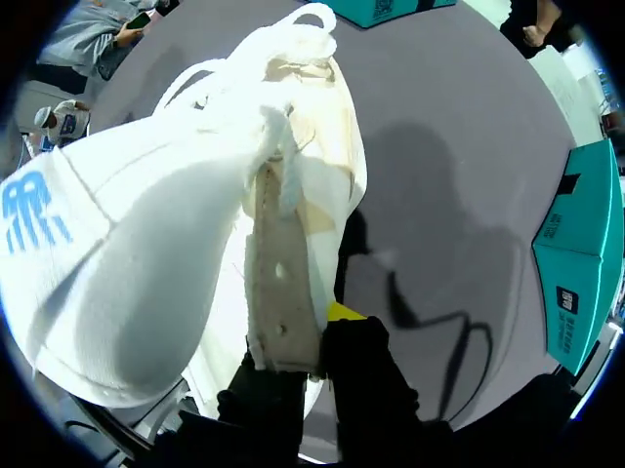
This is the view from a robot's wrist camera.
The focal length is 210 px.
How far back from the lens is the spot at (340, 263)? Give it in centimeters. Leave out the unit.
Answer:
21.4
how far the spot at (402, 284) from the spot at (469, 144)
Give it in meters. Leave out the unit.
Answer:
0.186
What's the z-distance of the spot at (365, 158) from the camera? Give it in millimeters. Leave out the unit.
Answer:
205
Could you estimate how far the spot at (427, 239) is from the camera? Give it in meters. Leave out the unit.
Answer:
0.200
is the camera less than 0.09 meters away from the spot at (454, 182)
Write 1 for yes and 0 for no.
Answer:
0
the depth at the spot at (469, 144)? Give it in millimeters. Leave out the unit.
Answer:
186
